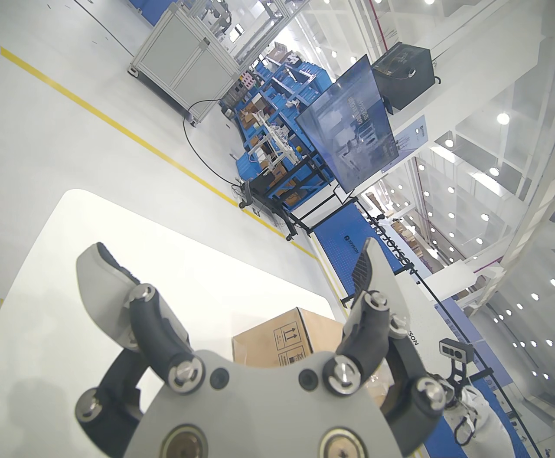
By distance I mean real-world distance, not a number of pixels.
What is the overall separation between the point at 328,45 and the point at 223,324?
6.57 metres

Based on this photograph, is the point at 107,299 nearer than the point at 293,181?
Yes

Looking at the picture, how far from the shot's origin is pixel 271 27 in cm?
236.2

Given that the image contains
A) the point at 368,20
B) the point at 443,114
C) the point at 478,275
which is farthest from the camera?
the point at 478,275

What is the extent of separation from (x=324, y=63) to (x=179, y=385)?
670.3 cm

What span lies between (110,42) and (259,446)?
3569 mm

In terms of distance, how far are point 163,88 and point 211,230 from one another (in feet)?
6.59

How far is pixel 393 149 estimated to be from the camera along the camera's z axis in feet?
8.32

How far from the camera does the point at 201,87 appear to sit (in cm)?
253.9

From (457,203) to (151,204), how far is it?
21.057ft

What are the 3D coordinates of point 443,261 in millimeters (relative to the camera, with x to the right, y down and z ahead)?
(4802, 768, 5378)

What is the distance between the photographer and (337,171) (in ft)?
8.28

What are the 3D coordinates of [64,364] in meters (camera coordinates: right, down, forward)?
(-0.213, 0.141, 0.201)

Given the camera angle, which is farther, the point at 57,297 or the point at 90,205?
the point at 90,205

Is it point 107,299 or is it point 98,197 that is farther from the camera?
point 98,197

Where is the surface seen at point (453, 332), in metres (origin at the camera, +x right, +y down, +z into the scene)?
(2.334, 1.230, 2.414)

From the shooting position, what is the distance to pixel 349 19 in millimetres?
3861

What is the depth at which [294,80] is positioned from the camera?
4126mm

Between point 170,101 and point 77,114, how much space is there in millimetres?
1658

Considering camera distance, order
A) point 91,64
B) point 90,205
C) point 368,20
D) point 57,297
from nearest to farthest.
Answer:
point 57,297 → point 90,205 → point 91,64 → point 368,20

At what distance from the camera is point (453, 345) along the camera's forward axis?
1.480ft

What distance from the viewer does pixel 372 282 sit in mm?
94

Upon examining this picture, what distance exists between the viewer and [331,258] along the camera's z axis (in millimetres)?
3643
